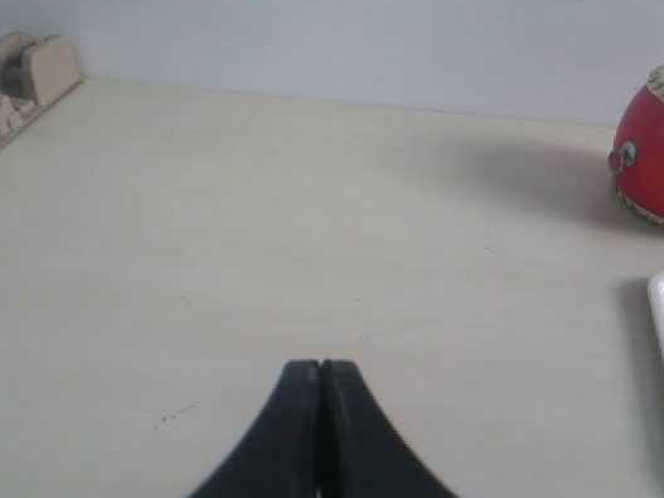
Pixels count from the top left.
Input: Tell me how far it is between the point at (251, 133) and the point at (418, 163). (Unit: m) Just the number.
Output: 0.165
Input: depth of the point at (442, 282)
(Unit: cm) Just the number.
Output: 43.0
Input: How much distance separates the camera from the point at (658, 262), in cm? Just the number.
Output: 46.7
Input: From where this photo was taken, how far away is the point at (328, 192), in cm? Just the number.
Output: 52.1
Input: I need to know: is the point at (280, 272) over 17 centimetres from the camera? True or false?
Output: true
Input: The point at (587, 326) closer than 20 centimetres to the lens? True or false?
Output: false
